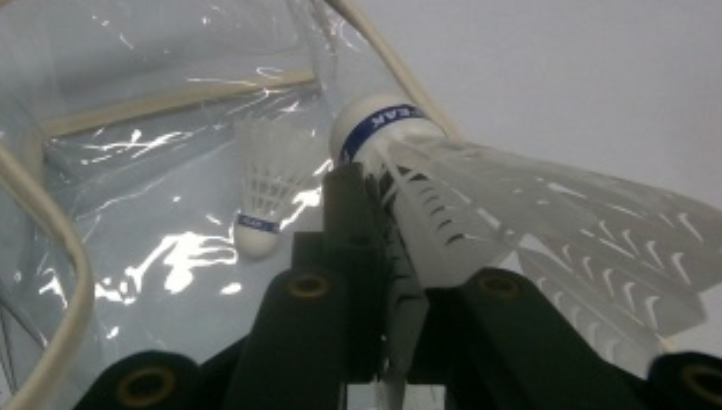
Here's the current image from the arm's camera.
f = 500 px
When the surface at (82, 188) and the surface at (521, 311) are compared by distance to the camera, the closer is the surface at (521, 311).
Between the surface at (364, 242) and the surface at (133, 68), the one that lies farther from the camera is the surface at (133, 68).
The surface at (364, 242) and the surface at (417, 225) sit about 1.5 cm from each other.
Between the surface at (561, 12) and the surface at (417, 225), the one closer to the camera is the surface at (417, 225).
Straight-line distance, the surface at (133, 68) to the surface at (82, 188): 8.8 cm.
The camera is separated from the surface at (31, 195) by 12.0 cm.
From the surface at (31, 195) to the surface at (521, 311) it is 11.7 cm.
